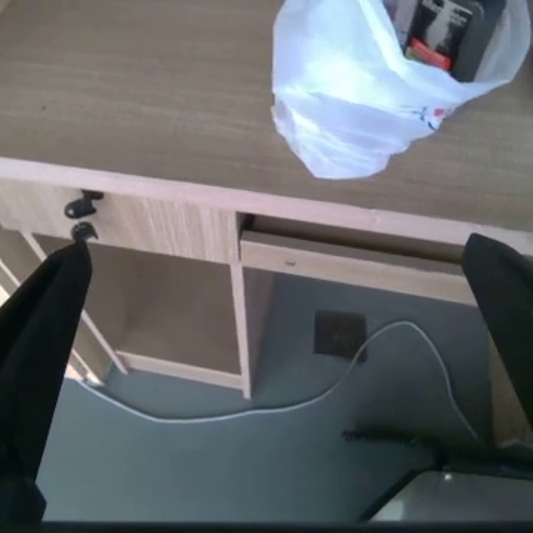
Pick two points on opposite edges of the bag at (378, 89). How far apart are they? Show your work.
Physical span ≈ 17.0 cm
Endpoints: (273, 89), (492, 89)
Span in the image = 492 − 273 = 219 px
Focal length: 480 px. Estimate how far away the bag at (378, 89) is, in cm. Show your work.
Depth = focal length × physical span ÷ span in the image = 480 × 17.0 ÷ 219 = 37.3 cm
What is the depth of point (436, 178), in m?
0.415
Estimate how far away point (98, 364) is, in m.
1.022
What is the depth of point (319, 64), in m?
0.341
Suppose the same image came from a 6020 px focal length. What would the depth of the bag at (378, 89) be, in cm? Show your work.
Depth = focal length × physical span ÷ span in the image = 6020 × 17.0 ÷ 219 = 467.3 cm
